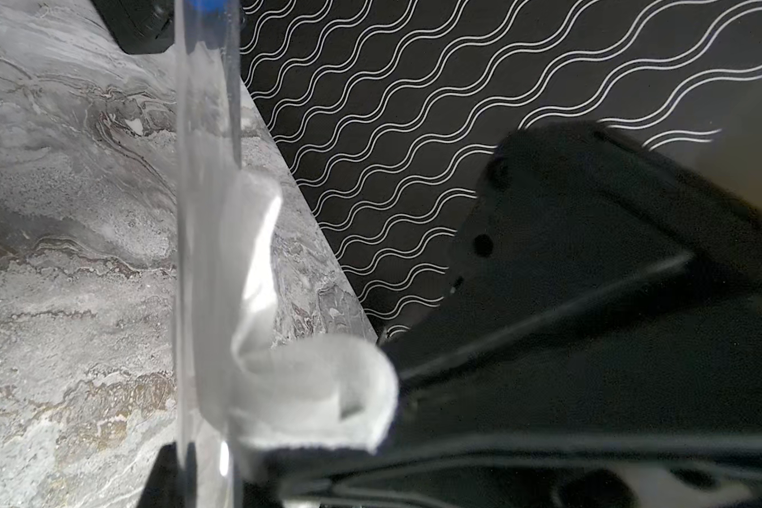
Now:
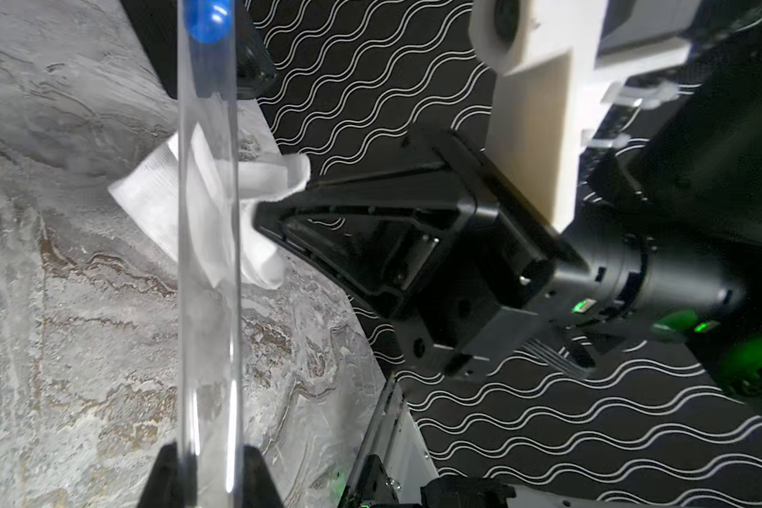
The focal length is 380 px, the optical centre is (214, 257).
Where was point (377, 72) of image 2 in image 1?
[356, 7]
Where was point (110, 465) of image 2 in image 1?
[71, 471]
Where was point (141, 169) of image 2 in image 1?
moved
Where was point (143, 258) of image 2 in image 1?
[100, 237]
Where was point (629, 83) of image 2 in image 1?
moved
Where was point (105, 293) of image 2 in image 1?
[55, 281]
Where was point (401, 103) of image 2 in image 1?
[383, 41]
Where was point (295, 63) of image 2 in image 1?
[266, 5]
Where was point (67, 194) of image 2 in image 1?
[0, 173]
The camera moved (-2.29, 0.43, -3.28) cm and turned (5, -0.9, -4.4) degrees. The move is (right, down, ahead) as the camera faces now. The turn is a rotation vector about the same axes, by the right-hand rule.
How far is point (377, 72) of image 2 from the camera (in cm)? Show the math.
Match in image 1: (356, 7)
Lens distortion: small, but non-square pixels can throw off triangulation
Depth ≈ 60.0 cm
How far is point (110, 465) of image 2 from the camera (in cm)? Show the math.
Match in image 1: (71, 471)
Lens distortion: small, but non-square pixels can throw off triangulation
Depth ≈ 24.8 cm
